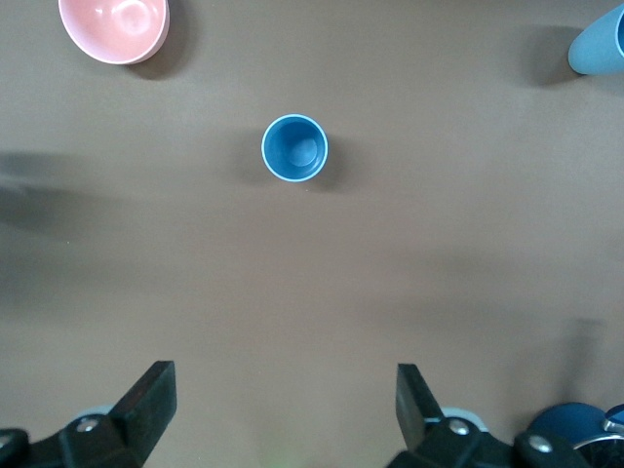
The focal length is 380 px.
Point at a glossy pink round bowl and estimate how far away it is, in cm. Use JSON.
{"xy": [115, 31], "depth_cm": 50.7}
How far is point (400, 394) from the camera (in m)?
0.140
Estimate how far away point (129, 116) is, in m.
0.547
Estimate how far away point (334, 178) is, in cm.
55.6
